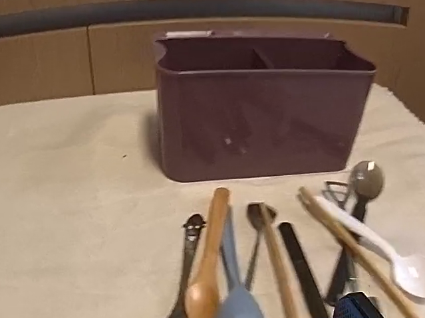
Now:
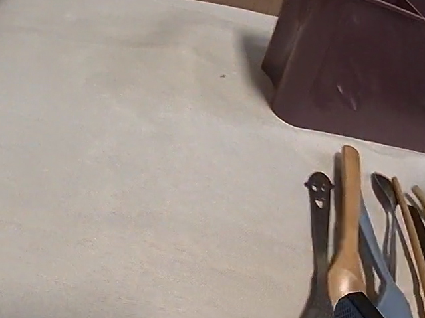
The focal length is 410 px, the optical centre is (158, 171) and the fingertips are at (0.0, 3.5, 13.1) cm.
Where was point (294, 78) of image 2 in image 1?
[169, 147]
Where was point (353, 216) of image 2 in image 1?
[214, 243]
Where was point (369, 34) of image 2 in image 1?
[215, 98]
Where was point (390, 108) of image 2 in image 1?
[273, 145]
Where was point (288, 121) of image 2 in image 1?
[176, 180]
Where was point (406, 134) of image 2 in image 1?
[292, 161]
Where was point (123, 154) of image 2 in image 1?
[43, 229]
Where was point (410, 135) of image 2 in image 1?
[297, 161]
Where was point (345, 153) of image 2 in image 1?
[216, 194]
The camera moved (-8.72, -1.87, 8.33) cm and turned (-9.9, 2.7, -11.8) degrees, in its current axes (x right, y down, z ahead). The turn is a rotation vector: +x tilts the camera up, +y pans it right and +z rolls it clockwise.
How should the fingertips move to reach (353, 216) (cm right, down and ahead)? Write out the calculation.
Same point in image 1: (214, 243)
Lens distortion: too large to triangulate
Estimated depth ≈ 21.0 cm
Right of the camera ≈ 10.9 cm
Down from the camera ≈ 2.5 cm
From the fingertips = (right, down, depth) − fingertips = (10.9, 2.5, 21.0) − (0.0, 3.5, 13.1) = (10.9, -1.0, 7.9) cm
If I closed now, would that point be between the fingertips? no
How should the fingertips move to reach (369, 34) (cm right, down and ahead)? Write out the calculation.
Same point in image 1: (215, 98)
Lens distortion: too large to triangulate
Estimated depth ≈ 20.9 cm
Right of the camera ≈ 12.4 cm
Down from the camera ≈ -8.1 cm
From the fingertips = (right, down, depth) − fingertips = (12.4, -8.1, 20.9) − (0.0, 3.5, 13.1) = (12.4, -11.6, 7.8) cm
If I closed now, would that point be between the fingertips? no
